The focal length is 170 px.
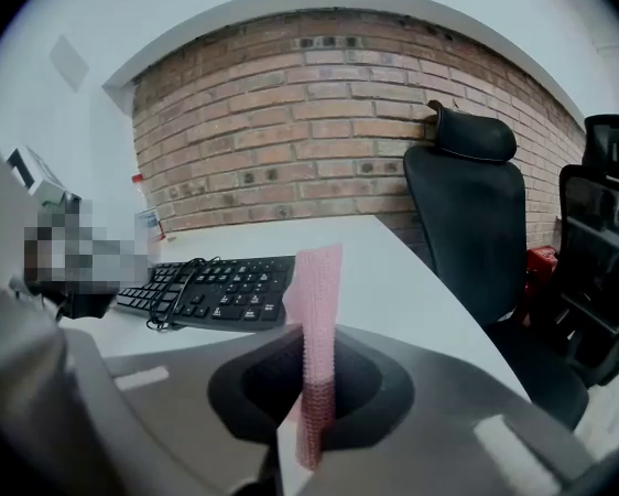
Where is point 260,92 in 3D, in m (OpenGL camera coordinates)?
(-0.154, 0.463, -0.376)

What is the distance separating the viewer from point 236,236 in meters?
0.453

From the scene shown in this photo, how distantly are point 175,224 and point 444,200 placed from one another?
2.947ft

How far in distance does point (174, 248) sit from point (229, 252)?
0.749ft

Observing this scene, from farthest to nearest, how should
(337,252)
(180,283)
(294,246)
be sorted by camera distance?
(294,246), (180,283), (337,252)

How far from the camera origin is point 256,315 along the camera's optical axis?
0.158m

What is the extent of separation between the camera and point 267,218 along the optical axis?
1.792 feet

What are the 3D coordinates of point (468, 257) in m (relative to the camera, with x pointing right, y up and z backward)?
(0.386, -0.026, -0.306)

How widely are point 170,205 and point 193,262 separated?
1.625 feet

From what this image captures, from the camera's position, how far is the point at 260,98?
1.263 ft

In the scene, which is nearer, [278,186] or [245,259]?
[245,259]

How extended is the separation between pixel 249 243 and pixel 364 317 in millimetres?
321

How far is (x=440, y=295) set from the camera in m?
0.174

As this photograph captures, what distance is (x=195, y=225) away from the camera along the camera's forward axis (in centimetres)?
57.1

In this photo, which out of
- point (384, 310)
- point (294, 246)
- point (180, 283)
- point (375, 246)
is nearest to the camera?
point (384, 310)

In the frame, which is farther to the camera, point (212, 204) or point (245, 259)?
point (212, 204)

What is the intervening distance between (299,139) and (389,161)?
0.283 meters

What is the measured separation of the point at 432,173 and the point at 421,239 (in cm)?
29.7

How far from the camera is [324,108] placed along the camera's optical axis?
392 mm

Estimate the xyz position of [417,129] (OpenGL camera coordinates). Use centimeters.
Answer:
(33.4, 36.9, -38.8)

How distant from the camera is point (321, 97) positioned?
0.378m

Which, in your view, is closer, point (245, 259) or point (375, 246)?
point (245, 259)

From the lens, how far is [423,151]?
1.044 ft
